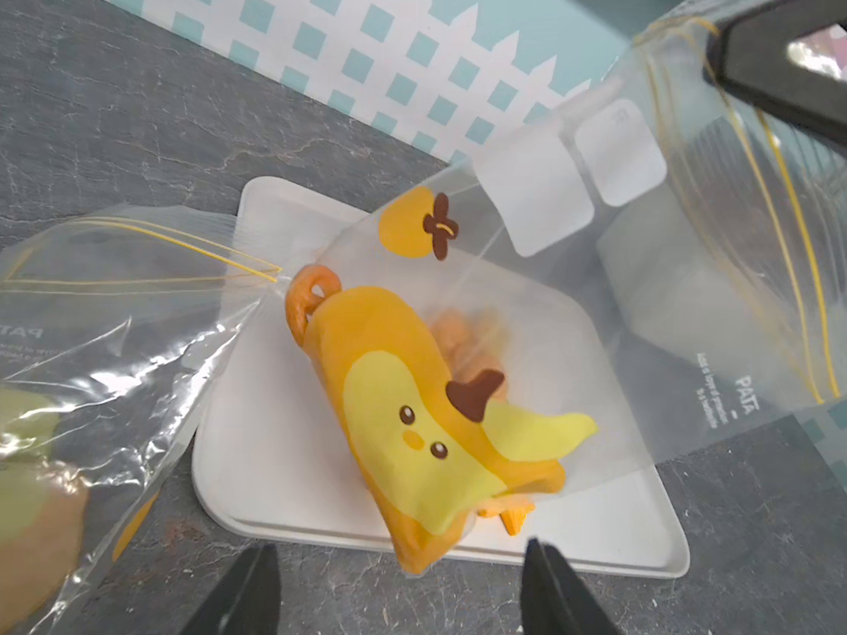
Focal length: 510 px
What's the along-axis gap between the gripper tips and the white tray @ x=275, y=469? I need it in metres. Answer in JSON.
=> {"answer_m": 0.143}
